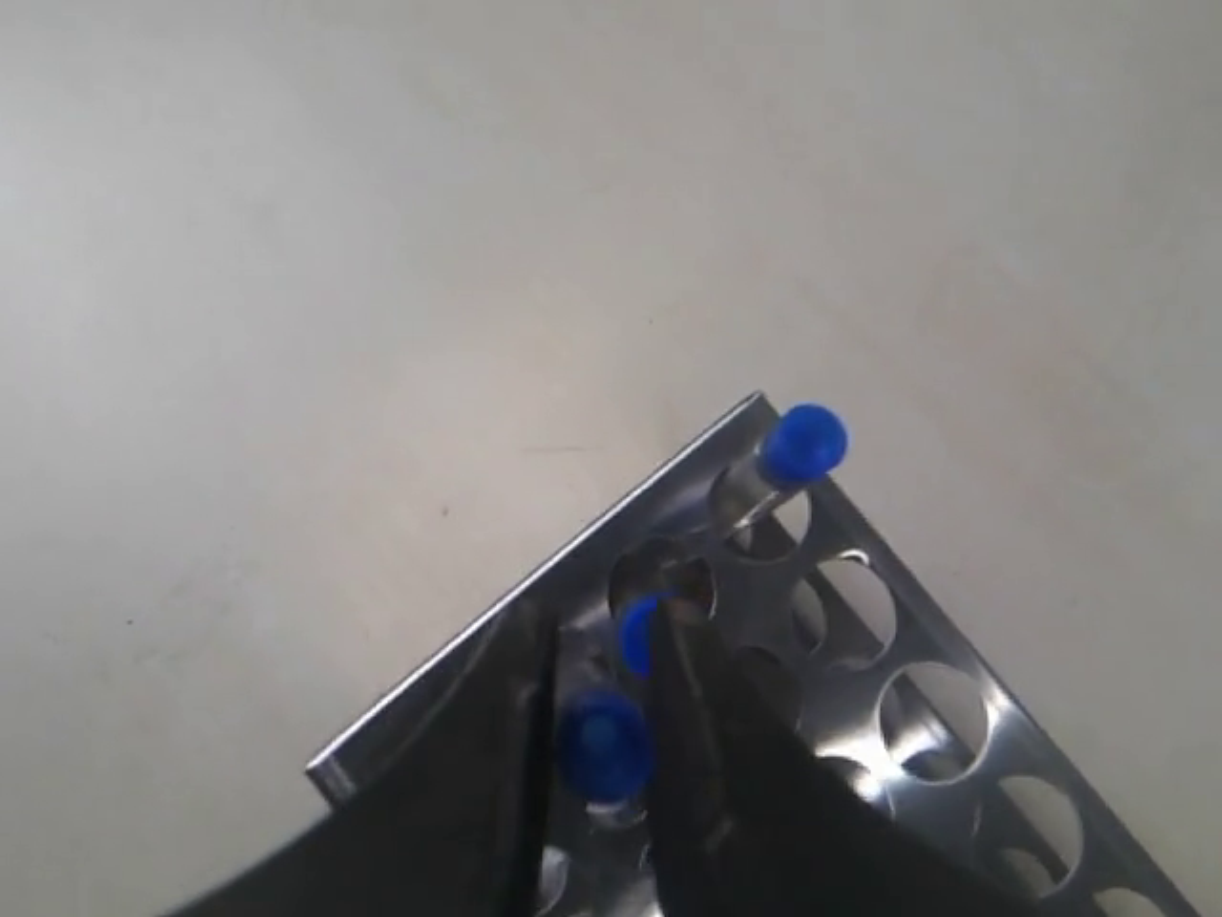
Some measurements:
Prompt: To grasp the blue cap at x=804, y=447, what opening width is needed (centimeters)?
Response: 1.1 centimeters.

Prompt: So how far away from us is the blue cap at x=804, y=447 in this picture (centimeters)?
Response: 15.2 centimeters.

